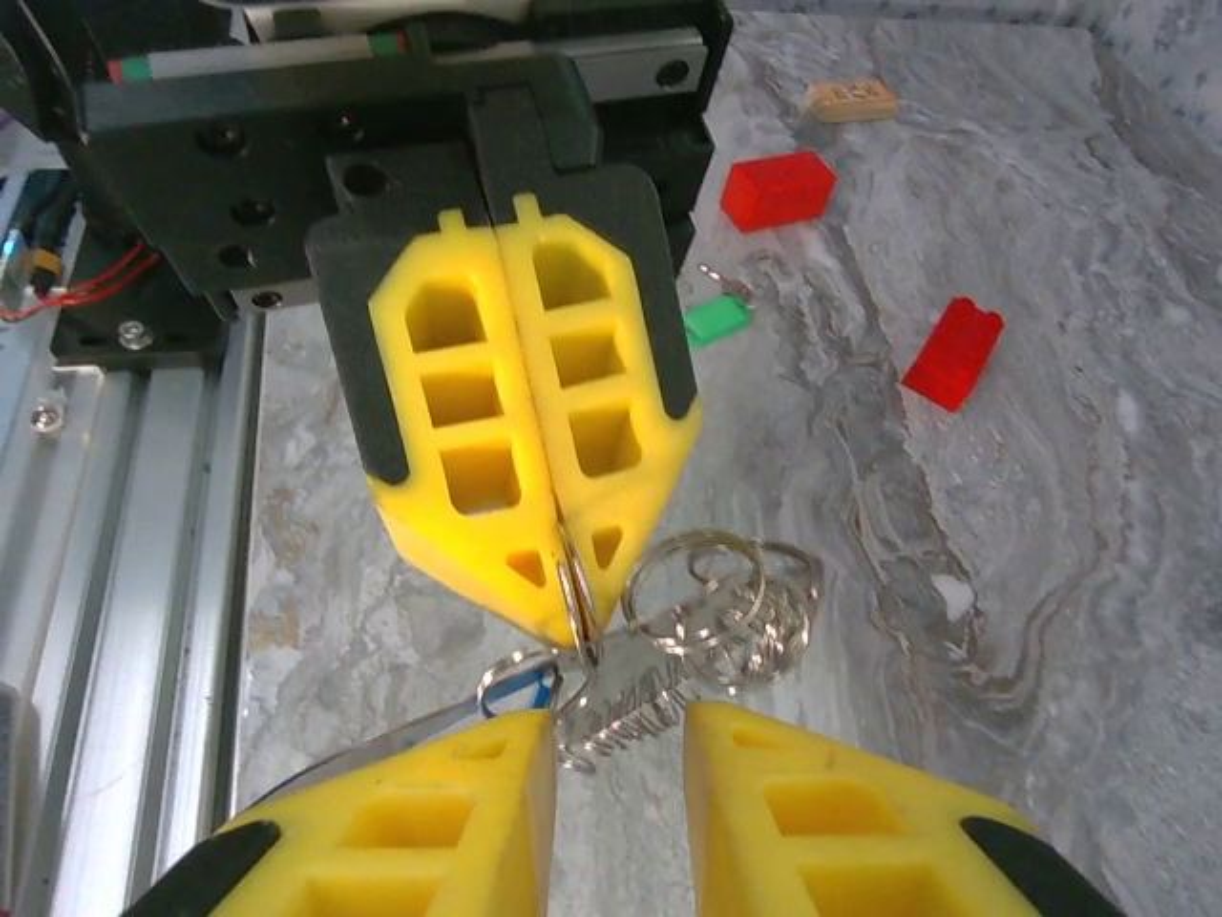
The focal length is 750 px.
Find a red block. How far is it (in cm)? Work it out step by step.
Pixel: (779, 188)
Opposite edges: (719, 202), (835, 179)
Span in pixels = sqrt((835 - 719)**2 + (202 - 179)**2) = 118 px
True span ~ 7.0 cm
Depth = focal length * true span / span in pixels = 750 * 7.0 / 118 = 44.5 cm
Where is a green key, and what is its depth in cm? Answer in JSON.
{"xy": [716, 323], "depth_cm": 39.8}
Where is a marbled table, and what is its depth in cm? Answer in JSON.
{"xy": [1070, 633], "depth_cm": 32.4}
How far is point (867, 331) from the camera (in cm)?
41.5
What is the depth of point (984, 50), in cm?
64.0
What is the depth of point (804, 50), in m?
0.594
